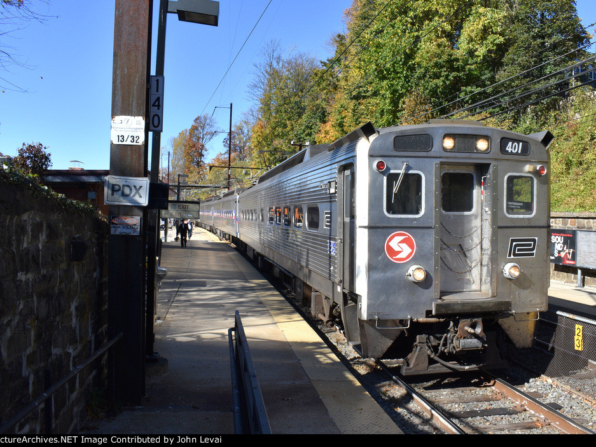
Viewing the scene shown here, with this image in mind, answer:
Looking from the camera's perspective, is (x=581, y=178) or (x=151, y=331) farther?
(x=581, y=178)

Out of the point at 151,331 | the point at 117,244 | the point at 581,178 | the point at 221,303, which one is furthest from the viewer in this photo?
the point at 581,178

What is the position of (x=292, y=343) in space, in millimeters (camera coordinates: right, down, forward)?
(-85, 2039, 8299)

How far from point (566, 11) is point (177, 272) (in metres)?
24.8

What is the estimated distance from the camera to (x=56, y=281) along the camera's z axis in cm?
444

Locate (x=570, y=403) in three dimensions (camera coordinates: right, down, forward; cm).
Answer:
(325, 215, 578)

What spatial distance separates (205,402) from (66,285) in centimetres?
224

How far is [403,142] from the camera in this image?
6063 millimetres

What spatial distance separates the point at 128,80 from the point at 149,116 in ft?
2.48

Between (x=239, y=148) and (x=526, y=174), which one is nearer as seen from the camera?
(x=526, y=174)

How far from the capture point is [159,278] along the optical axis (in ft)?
27.7

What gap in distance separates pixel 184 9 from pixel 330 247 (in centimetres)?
397

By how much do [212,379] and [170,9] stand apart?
5.26 meters

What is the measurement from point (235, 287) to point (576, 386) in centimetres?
1012

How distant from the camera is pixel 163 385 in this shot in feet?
21.2

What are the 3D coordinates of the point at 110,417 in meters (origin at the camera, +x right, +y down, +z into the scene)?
(-2.04, 2.12, 5.36)

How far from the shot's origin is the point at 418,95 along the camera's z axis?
2517 cm

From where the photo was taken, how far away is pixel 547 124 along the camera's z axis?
2484 cm

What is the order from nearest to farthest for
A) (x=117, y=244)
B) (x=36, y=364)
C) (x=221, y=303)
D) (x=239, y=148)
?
1. (x=36, y=364)
2. (x=117, y=244)
3. (x=221, y=303)
4. (x=239, y=148)

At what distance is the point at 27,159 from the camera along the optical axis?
14.6 metres

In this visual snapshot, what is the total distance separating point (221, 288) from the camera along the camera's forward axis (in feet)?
47.4

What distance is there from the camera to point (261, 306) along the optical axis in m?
11.7

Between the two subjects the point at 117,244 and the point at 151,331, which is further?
the point at 151,331
